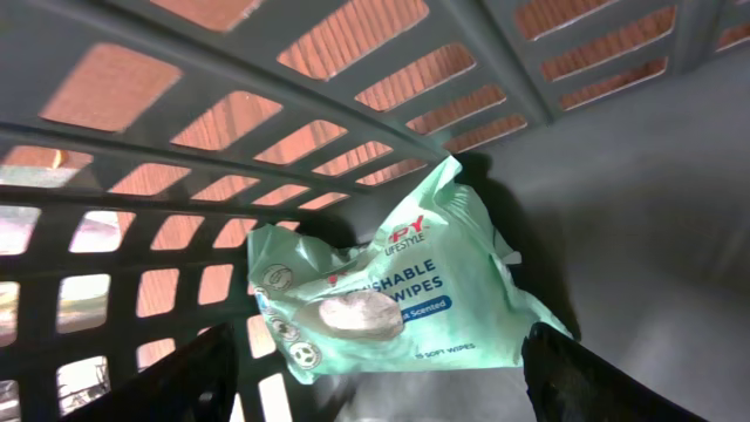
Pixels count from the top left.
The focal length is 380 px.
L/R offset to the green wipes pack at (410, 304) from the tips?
right by 12 millimeters

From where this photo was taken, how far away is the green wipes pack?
125 millimeters

